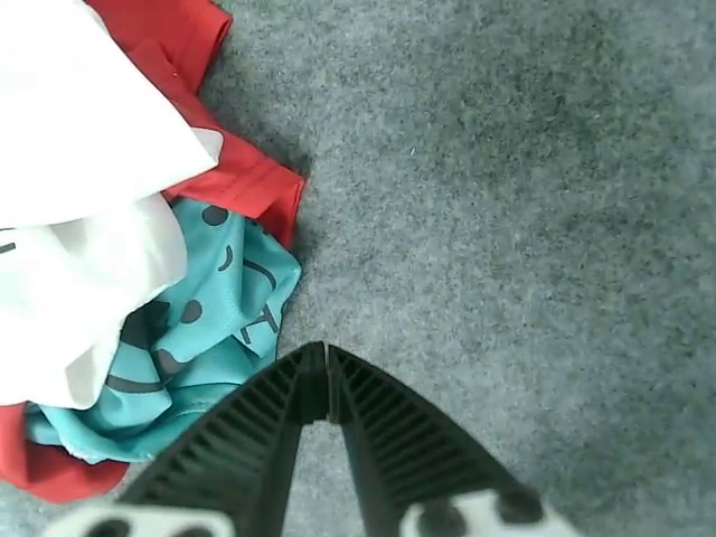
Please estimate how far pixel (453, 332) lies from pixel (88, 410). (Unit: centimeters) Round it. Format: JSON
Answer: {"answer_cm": 15}
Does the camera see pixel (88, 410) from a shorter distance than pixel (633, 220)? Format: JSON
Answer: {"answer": true}
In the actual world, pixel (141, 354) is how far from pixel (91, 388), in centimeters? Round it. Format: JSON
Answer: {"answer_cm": 2}
